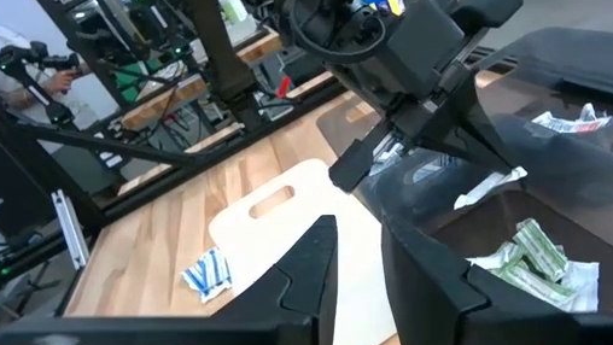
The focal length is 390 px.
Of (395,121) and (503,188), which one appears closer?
(395,121)

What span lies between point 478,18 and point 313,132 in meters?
0.45

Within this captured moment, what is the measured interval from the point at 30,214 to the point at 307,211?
257.4 cm

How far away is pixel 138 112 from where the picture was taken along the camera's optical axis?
1.76 m

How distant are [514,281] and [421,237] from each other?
9.33 inches

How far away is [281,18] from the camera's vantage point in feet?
0.96

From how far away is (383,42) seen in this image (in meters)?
0.23

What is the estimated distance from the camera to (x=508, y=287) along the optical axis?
0.07m

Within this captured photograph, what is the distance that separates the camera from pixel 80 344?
0.03 metres

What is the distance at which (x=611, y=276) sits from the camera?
10.14 inches

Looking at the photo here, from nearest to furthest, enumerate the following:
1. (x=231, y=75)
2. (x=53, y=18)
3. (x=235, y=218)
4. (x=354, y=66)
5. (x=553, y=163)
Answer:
(x=354, y=66) → (x=553, y=163) → (x=235, y=218) → (x=231, y=75) → (x=53, y=18)

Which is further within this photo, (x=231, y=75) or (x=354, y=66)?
(x=231, y=75)

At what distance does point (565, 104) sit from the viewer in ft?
1.38

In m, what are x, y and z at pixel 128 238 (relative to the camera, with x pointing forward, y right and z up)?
(0.700, -0.308, -0.114)

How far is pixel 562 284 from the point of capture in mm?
263

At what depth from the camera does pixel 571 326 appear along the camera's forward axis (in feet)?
0.13

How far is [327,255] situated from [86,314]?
59.5 cm

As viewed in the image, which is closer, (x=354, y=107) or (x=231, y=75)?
(x=354, y=107)

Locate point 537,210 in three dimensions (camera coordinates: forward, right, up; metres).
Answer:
(0.331, 0.203, -0.033)

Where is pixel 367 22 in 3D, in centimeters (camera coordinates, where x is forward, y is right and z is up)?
(26.0, 4.1, 10.1)

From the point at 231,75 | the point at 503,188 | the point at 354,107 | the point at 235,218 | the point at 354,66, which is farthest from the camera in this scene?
the point at 231,75

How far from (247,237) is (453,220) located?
212mm
